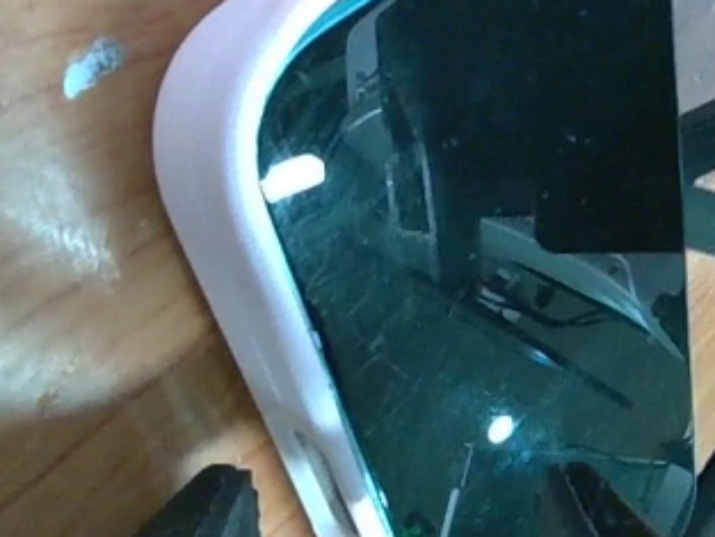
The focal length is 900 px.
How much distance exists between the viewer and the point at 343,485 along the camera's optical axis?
3.88 inches

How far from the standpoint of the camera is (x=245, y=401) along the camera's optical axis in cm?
10.3

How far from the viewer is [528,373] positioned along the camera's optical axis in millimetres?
113

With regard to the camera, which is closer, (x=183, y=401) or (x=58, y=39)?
(x=58, y=39)

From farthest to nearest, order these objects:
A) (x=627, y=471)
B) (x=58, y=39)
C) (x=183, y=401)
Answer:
(x=627, y=471) > (x=183, y=401) > (x=58, y=39)

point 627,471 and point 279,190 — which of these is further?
point 627,471

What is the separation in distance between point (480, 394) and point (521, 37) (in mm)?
42

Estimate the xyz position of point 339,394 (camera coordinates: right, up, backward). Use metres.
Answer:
(-0.002, -0.012, -0.090)

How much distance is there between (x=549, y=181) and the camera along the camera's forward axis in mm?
105

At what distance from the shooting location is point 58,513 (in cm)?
8.7

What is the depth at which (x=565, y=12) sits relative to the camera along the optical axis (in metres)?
0.099

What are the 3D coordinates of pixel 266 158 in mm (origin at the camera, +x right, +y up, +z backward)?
(-8, 9, -76)

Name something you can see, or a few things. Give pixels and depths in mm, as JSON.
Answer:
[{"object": "pink phone case", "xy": [222, 236], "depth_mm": 80}]

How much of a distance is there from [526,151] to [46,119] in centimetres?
5.2

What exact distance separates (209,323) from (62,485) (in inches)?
0.82

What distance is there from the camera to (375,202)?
0.086 meters

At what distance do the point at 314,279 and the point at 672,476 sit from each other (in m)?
0.091

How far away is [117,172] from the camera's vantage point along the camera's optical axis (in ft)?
0.267
